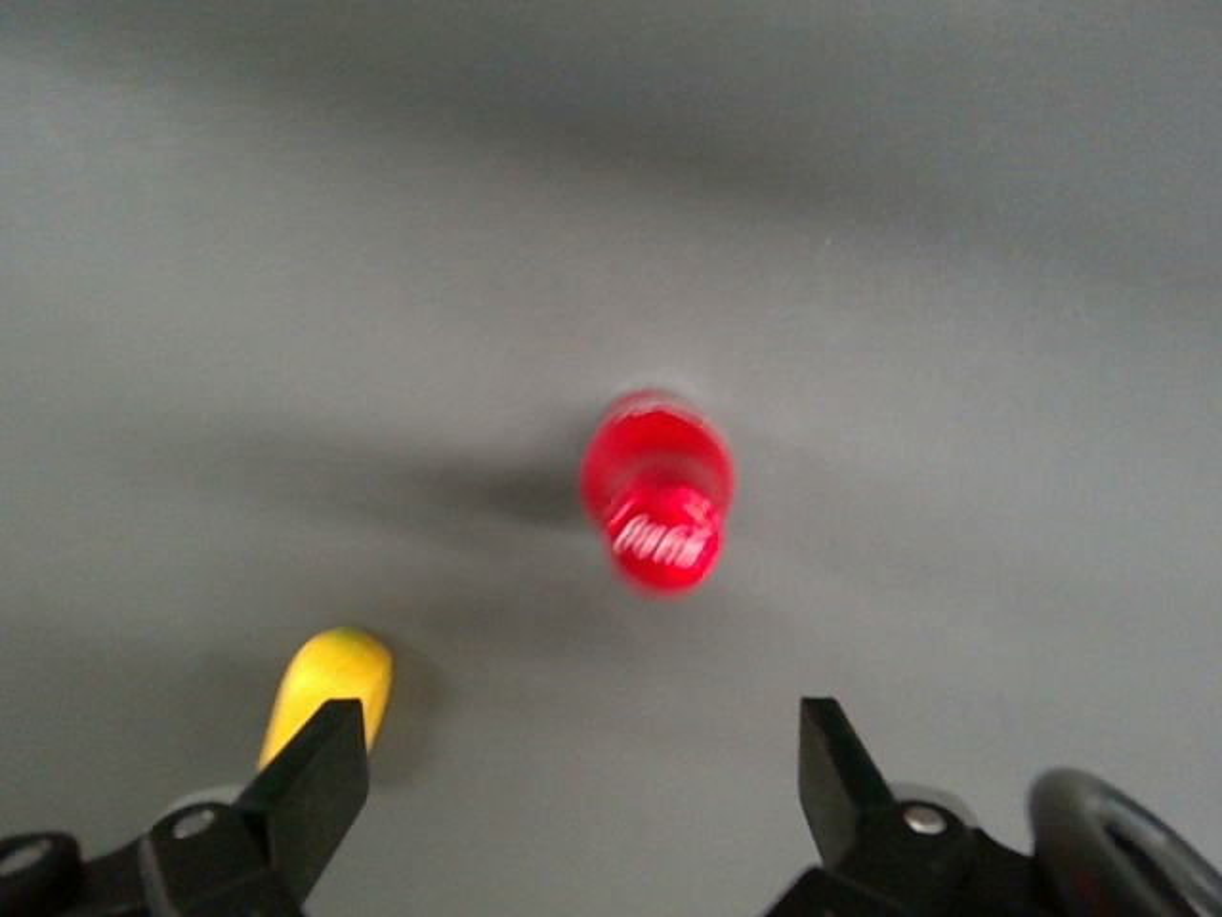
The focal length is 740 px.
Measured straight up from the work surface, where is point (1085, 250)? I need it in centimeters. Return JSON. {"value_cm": 0.0}
